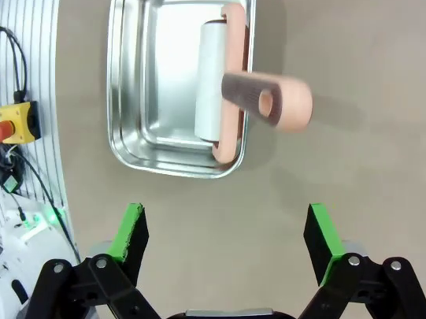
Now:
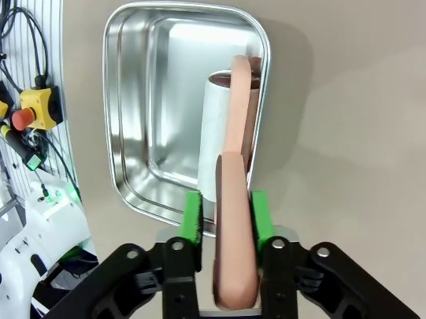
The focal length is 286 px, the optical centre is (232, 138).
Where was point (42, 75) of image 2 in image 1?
[20, 90]
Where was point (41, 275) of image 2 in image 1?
[22, 302]
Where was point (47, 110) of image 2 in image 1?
[26, 123]
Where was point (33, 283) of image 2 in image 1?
[14, 312]
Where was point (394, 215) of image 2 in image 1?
[381, 146]
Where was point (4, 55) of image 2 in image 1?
out of view
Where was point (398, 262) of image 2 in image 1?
[396, 200]
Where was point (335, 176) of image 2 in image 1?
[320, 113]
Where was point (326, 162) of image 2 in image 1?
hidden
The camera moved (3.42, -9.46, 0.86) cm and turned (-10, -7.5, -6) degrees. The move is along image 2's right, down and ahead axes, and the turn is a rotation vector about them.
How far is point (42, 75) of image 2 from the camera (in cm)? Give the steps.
In image 1: (20, 90)
Lens distortion: too large to triangulate
Estimated depth ≈ 47.8 cm
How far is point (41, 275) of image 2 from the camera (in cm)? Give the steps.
In image 1: (22, 302)
Lens distortion: too large to triangulate
Estimated depth ≈ 48.3 cm
